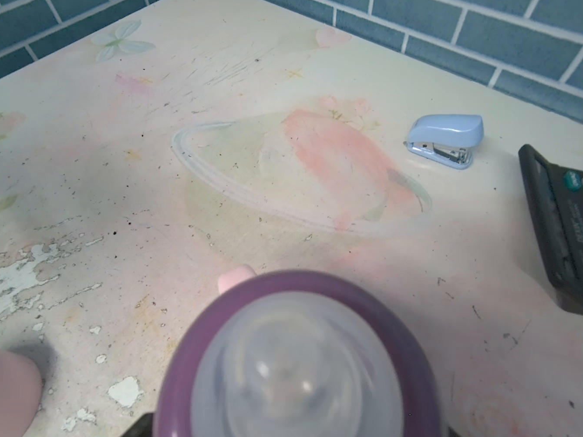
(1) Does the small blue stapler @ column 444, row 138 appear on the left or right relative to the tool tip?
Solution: right
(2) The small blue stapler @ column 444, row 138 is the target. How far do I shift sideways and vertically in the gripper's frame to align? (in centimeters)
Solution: 15.0 right and 5.8 up
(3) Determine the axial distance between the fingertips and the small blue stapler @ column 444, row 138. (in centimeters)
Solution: 22.6
